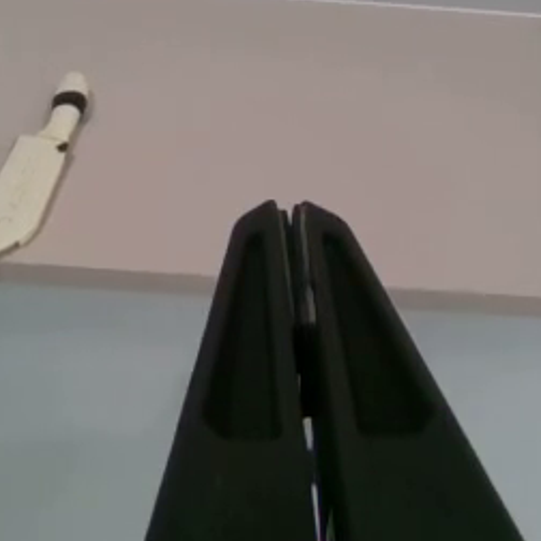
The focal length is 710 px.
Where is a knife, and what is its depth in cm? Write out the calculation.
Position in the image: (31, 183)
Endpoints: (7, 160), (59, 185)
Size in pixels = sqrt((59 - 7)^2 + (185 - 160)^2) = 58 px
Real size ≈ 4.2 cm
Distance = focal length * real size / size in pixels = 710 * 4.2 / 58 = 51.4 cm
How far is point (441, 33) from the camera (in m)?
0.785
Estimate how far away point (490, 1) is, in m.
0.970
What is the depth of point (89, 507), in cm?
68.1
